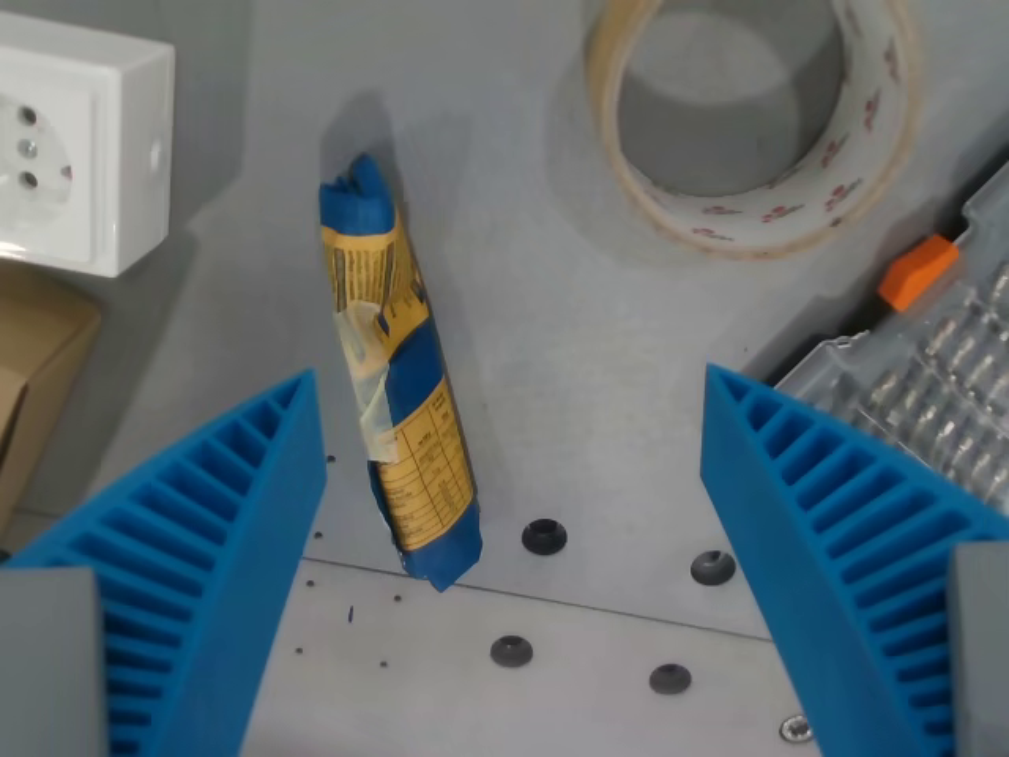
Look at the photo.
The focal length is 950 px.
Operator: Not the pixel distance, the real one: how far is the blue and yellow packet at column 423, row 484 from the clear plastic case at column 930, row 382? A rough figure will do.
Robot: 0.18m
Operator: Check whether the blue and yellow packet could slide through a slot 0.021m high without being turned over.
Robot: No
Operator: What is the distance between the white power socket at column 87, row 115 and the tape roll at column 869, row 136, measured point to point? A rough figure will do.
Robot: 0.22m
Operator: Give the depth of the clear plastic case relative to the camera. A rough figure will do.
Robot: 0.33m
